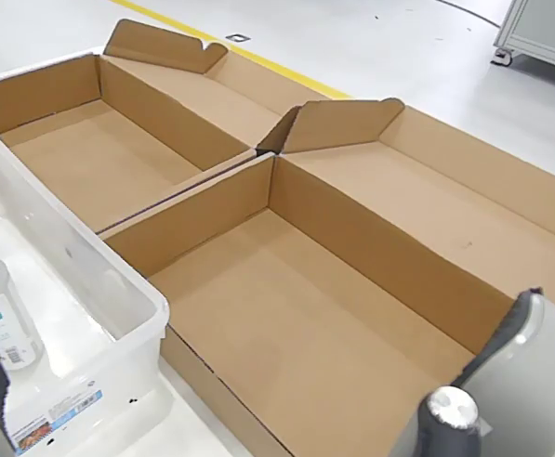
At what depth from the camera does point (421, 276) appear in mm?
401

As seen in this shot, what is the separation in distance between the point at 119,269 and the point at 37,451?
0.127 m

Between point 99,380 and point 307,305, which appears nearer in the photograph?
point 99,380

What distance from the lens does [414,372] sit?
370 mm

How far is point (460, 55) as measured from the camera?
8.945 feet

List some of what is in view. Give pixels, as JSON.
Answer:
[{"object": "clear plastic bin", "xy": [130, 307]}]

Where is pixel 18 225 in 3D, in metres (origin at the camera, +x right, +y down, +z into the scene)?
(-0.270, -0.006, 0.434)

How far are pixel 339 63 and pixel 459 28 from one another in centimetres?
118.8

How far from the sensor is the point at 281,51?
2.456 metres

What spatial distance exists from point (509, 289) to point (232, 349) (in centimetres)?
22.9

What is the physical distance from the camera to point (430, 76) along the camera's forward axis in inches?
95.99

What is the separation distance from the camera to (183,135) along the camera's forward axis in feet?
1.782

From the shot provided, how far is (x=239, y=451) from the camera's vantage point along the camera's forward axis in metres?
0.310

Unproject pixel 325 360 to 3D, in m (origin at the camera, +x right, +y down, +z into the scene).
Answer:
(0.039, 0.110, 0.368)

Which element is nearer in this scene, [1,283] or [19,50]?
[1,283]

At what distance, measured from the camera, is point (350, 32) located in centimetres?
280.2

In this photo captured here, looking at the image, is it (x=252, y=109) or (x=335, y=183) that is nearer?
(x=335, y=183)

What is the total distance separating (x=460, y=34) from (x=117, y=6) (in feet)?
7.034
